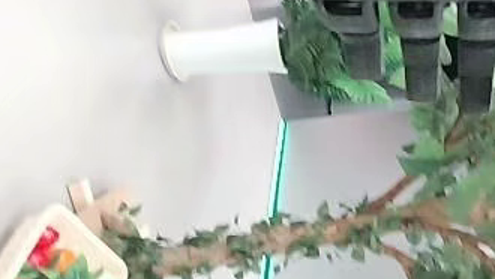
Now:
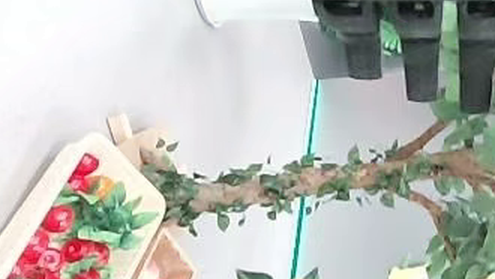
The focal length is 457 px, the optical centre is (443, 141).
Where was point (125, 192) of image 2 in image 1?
[86, 265]
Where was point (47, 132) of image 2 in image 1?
[6, 206]
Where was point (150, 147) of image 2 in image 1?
[112, 211]
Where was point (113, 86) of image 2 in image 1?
[75, 151]
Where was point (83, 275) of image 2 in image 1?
out of view
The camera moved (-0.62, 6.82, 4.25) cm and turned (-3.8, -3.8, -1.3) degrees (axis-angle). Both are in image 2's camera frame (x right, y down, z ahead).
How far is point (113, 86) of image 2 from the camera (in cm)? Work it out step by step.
Match in image 1: (75, 151)
Lens distortion: small
With the camera's turn undone = (75, 151) rotated by (3.8, 3.8, 1.3) degrees = (122, 113)
Parallax in y = 113 − 86 = 27 px
Pixels from centre = 113 − 141 = -28 px
Depth = (focal length × move down − pixels from centre × move ahead) ÷ parallax = (457 × 6.82 − (-28) × 4.25) ÷ 27 = (3116.74 − (-119)) ÷ 27 = 3235.74 ÷ 27 = 119.8 cm
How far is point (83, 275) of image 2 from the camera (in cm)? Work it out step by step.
Match in image 1: out of view, so can't triangulate
Depth by eye ≈ 91.4 cm
